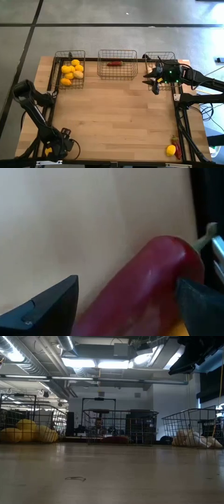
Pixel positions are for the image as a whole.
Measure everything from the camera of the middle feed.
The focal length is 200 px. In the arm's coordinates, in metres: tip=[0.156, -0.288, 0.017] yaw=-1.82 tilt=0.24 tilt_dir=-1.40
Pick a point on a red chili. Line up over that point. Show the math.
Red chili: pixel (142, 289)
Where the gripper would land: (108, 266)
Error right in the picture: about 0.013 m
Error up in the picture: about -0.006 m
Picture right, in the arm's axes = (cos(yaw), sin(yaw)) = (cos(-1.82), sin(-1.82)) = (-0.247, -0.969)
Picture up, in the arm's axes = (-sin(yaw), cos(yaw)) = (0.969, -0.247)
Move = error right * picture right + error up * picture up = 0.013 * (-0.247, -0.969) + (-0.006) * (0.969, -0.247) = (-0.009, -0.011) m
Goal = tip + move = (0.156, -0.288) + (-0.009, -0.011) = (0.147, -0.299) m
Length of the move = sqrt((-0.009)^2 + (-0.011)^2) = 0.014 m
Lined up to begin with (within 0.02 m)? 0.014 < 0.02, so yes
